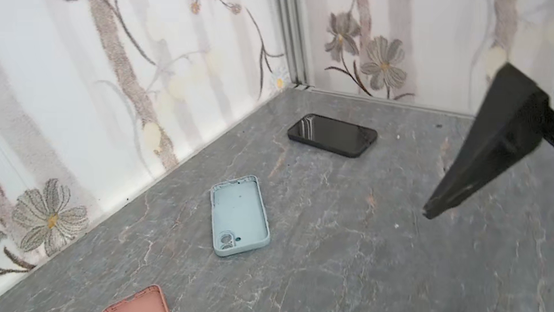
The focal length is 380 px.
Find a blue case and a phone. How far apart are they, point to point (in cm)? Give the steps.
Blue case: at (241, 225), depth ≈ 52.4 cm
Phone: at (335, 136), depth ≈ 64.6 cm
Gap across the image ≈ 20.1 cm
Depth gap = 64.6 − 52.4 = 12.2 cm
Total distance = √(gap across the image² + depth gap²) = √(20.1² + 12.2²) = 23.5 cm
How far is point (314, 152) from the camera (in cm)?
63.8
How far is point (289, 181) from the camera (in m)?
0.587
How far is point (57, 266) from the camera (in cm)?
53.2
